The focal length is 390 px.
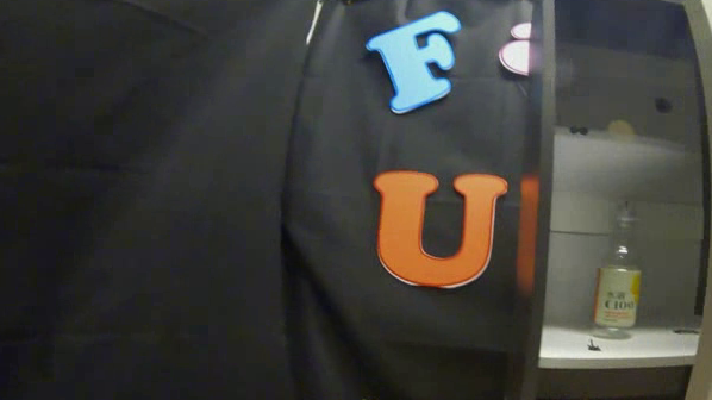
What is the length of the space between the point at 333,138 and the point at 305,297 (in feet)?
1.449

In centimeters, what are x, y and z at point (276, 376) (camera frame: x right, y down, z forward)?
(-22.9, 47.2, 84.6)

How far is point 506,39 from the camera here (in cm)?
86.3

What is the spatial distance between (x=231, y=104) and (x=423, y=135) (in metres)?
0.469

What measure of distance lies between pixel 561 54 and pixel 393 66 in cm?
45.3

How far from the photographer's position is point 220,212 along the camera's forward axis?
82.7 centimetres

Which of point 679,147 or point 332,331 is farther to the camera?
point 332,331

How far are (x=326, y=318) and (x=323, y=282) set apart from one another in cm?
10.1

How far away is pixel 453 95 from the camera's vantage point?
88.0 cm

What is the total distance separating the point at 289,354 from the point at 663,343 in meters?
0.827

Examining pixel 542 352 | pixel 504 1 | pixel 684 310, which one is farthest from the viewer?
pixel 504 1

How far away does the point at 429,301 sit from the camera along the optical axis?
802 millimetres

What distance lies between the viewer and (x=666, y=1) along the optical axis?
0.329 meters

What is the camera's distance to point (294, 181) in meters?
0.954

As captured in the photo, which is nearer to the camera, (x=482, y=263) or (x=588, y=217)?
(x=588, y=217)

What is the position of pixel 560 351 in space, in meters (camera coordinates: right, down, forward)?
(0.217, 0.192, 0.344)

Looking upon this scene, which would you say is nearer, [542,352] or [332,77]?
[542,352]

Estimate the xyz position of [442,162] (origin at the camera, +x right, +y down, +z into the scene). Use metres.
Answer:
(0.194, -0.099, 0.855)

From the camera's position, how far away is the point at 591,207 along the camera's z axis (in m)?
0.543

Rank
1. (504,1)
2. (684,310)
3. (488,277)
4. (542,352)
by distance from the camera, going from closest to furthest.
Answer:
(542,352), (684,310), (488,277), (504,1)

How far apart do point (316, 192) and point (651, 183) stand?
73.2 centimetres

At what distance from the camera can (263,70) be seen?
897 millimetres

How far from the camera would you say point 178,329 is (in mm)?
736
